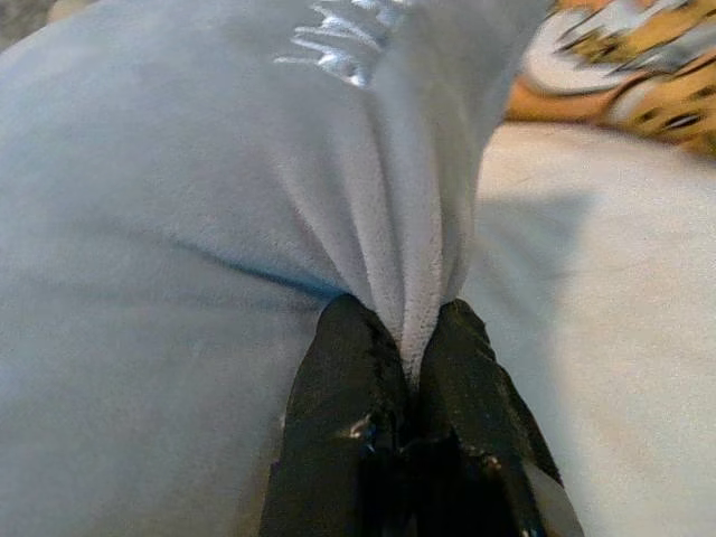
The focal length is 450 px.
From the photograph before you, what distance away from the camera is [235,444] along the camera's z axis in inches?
2.93

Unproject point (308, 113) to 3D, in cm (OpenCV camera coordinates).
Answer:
(-1.2, -3.6, 10.7)

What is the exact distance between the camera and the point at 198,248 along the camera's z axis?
0.307 ft

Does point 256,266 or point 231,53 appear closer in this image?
point 256,266

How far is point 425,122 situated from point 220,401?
0.251 feet

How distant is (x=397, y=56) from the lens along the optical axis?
128 mm

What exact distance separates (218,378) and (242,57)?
8.5 centimetres

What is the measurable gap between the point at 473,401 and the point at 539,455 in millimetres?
11

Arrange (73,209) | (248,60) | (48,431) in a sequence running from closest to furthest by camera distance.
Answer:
(48,431), (73,209), (248,60)

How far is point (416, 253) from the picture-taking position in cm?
8.8

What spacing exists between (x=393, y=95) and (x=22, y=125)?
0.305 ft

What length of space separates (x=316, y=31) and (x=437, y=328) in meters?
0.100

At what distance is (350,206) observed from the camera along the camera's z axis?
0.313 feet

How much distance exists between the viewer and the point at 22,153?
0.348 ft

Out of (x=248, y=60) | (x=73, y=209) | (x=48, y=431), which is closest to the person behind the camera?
(x=48, y=431)

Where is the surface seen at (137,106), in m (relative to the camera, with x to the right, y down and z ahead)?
(-0.054, -0.038, 0.109)

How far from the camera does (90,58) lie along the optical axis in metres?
0.132

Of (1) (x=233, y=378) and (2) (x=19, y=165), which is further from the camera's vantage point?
(2) (x=19, y=165)

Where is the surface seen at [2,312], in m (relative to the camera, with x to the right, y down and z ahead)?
(-0.064, 0.009, 0.081)

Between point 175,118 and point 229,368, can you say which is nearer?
point 229,368

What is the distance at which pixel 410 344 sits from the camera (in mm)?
79

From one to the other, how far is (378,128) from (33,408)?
0.085 meters

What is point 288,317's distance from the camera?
0.312 ft
